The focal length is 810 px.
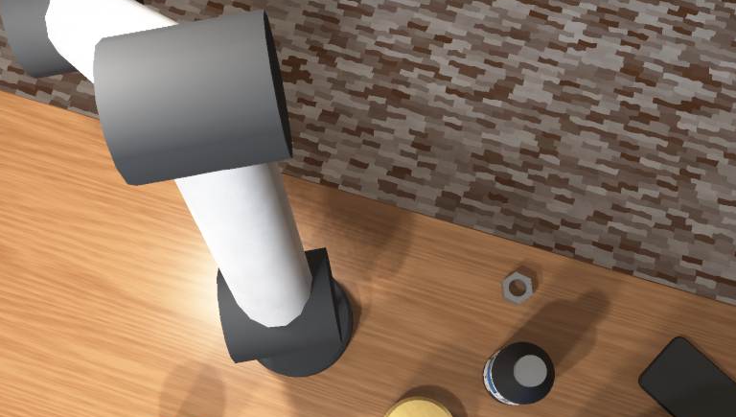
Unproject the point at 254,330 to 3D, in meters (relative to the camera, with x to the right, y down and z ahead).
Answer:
(-0.104, 0.111, 0.743)

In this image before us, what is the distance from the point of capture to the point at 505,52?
181.0 centimetres

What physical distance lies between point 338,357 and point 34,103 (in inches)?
19.75

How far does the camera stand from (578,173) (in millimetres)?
1738

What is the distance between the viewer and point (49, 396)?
933mm

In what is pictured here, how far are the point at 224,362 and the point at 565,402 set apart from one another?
390mm

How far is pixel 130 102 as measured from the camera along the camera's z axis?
0.474 metres

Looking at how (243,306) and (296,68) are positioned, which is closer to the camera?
(243,306)

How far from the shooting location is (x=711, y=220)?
170.6 cm

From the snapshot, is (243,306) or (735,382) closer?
(243,306)

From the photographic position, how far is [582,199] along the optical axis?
1.724 metres

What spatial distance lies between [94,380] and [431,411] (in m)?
0.390

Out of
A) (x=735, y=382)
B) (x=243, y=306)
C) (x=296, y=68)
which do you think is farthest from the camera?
(x=296, y=68)

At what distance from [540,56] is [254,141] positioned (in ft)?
4.656

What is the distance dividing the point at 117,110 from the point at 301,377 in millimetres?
525

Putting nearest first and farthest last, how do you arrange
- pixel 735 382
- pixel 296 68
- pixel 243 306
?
pixel 243 306 < pixel 735 382 < pixel 296 68

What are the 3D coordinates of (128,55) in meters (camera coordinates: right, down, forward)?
(-0.142, -0.091, 0.482)

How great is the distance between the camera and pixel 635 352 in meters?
0.928

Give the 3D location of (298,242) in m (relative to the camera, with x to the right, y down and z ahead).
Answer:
(-0.058, 0.028, 0.678)

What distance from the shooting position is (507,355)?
0.823m

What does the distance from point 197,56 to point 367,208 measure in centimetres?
51.7

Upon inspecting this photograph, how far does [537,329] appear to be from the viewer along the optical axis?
937 mm
